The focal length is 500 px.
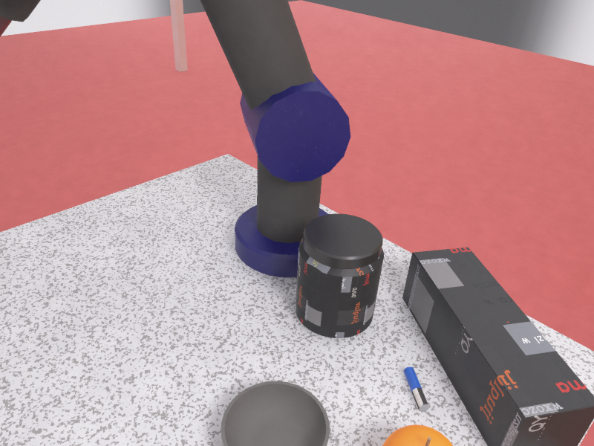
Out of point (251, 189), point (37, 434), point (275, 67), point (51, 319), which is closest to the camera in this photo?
point (37, 434)

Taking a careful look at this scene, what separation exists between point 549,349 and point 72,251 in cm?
54.8

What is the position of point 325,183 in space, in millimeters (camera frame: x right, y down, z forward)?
(128, -174, 2219)

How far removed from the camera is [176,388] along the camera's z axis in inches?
18.29

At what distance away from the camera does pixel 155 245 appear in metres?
0.65

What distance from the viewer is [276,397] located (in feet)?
1.45

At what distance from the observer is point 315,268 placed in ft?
1.58

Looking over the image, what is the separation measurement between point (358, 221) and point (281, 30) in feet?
0.67

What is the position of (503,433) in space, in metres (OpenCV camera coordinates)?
(0.168, 0.172, 0.406)

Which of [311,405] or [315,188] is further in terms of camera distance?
[315,188]

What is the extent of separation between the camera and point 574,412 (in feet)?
1.27

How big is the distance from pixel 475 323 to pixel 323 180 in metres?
1.81

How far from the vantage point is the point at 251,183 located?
0.80 m

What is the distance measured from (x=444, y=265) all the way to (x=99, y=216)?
0.47 m

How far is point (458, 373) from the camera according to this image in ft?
1.54

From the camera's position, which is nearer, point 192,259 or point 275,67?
point 275,67

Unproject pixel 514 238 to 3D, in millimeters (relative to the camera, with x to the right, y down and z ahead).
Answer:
(844, 62, 1922)

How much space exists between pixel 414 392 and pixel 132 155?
7.054 feet

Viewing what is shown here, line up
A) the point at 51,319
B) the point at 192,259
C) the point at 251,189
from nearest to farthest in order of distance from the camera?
the point at 51,319 < the point at 192,259 < the point at 251,189

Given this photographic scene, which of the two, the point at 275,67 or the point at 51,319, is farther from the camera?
the point at 51,319

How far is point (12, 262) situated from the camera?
606 millimetres

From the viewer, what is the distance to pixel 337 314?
1.643ft

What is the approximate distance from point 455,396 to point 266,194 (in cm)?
29.5
